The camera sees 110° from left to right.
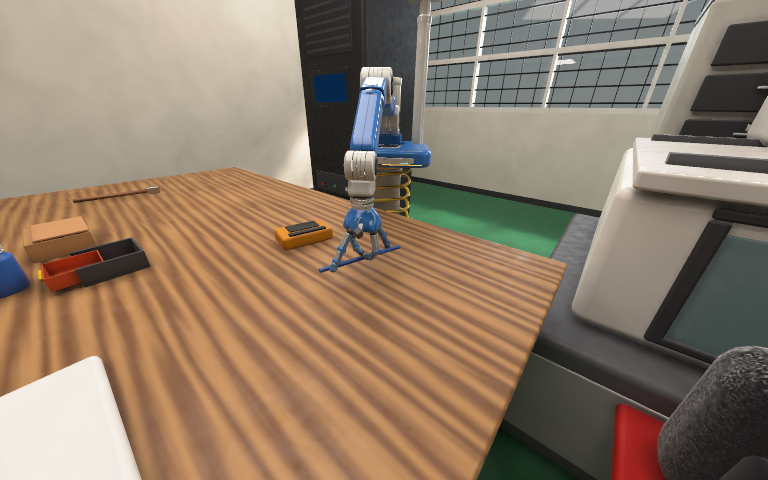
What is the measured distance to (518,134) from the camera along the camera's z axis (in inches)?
146.80

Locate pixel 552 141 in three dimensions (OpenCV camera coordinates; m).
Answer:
(2.171, -1.269, 3.509)

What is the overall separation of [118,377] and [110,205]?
4.065ft

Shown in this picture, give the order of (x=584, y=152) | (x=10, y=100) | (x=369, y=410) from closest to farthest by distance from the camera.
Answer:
(x=369, y=410)
(x=10, y=100)
(x=584, y=152)

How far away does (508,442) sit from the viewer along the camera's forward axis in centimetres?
110.3

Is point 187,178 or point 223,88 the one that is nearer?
point 187,178

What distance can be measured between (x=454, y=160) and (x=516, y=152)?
0.942 metres

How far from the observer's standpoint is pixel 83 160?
2.276 meters

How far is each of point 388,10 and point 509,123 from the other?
2.320 meters

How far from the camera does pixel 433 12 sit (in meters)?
3.909

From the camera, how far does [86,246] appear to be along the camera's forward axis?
891 millimetres

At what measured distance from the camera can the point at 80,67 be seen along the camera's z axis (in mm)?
2126

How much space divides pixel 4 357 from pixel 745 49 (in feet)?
9.633

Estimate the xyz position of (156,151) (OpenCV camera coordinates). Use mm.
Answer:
(-2188, -851, 2619)

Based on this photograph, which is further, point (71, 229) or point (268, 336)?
point (71, 229)

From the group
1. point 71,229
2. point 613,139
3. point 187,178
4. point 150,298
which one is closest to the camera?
point 150,298

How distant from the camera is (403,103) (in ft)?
8.702

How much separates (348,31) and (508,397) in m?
2.589

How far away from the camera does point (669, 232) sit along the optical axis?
0.717 metres

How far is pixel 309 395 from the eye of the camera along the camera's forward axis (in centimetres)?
45.4

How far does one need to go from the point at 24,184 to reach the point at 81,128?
57.7 centimetres

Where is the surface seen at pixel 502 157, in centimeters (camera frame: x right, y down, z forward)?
(172.1, -119.8, 395.5)
